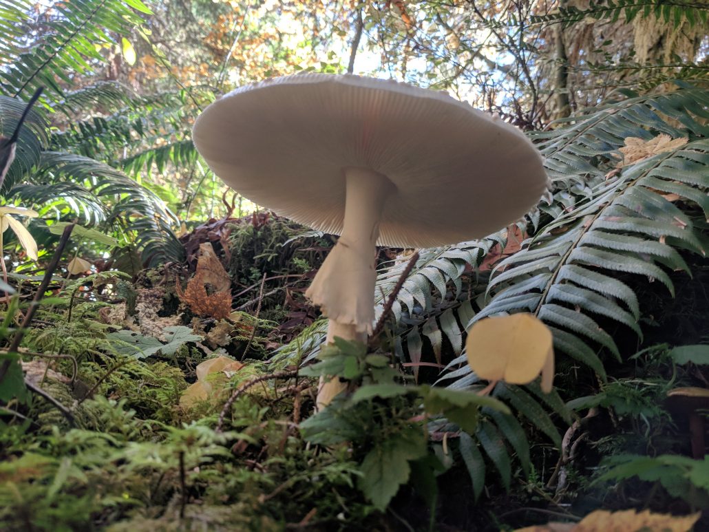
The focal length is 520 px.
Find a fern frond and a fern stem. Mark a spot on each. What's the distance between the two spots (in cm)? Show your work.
Fern frond: at (606, 250), depth ≈ 27.6 cm
Fern stem: at (593, 221), depth ≈ 28.6 cm
Offset across the image ≈ 1.6 cm
Depth offset = 28.6 − 27.6 = 1.0 cm
Distance = √(offset across the image² + depth offset²) = √(1.6² + 1.0²) = 1.9 cm
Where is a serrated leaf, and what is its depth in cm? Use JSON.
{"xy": [153, 343], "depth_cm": 34.3}
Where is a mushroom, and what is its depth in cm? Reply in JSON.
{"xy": [369, 173], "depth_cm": 27.2}
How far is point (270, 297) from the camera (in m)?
0.488
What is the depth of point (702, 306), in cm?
28.3
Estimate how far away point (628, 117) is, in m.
0.381
